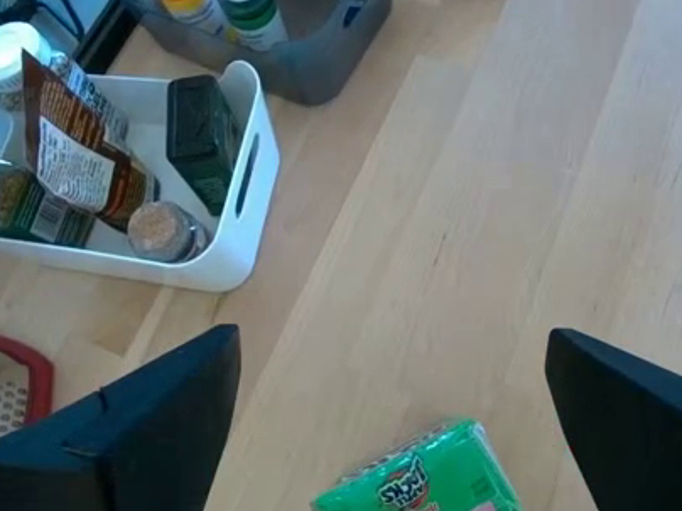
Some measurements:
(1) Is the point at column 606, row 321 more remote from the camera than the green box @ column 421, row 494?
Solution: yes
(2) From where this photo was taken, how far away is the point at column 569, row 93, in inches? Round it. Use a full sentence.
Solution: The camera is separated from the point at column 569, row 93 by 15 in.
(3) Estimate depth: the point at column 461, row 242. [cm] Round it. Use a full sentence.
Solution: From where the picture was taken, the point at column 461, row 242 is about 36 cm away.
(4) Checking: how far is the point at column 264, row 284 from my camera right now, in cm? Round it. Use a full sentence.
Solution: The distance from the camera to the point at column 264, row 284 is 37 cm.
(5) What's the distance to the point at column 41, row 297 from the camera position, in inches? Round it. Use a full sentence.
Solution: In this image, the depth of the point at column 41, row 297 is roughly 16 in.
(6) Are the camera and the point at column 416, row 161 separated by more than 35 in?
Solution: no
